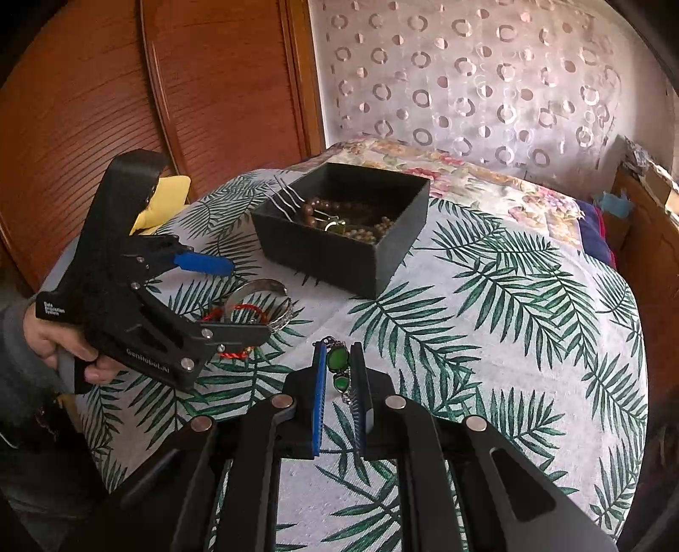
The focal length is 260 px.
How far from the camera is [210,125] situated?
2.582 ft

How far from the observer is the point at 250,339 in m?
0.162

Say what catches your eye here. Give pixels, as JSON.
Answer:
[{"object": "green-stone link bracelet", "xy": [340, 370]}]

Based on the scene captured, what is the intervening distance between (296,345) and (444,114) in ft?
6.611

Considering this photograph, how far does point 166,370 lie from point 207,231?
0.868ft

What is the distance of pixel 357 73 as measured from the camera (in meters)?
1.568

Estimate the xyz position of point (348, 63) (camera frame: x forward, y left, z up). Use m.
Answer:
(1.533, -0.083, 1.789)

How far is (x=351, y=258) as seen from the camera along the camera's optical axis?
188 mm

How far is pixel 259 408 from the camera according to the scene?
0.238 ft

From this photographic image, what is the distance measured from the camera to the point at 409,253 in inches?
9.61

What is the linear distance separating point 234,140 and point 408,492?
3.897ft

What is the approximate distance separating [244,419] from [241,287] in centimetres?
17.1

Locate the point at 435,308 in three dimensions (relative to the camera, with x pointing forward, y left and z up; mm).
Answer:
(196, -77, -18)

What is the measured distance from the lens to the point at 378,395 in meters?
0.084

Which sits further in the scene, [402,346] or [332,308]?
[332,308]

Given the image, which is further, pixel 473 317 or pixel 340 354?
pixel 473 317

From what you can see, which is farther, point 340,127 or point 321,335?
point 340,127

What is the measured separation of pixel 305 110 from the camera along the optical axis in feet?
3.778
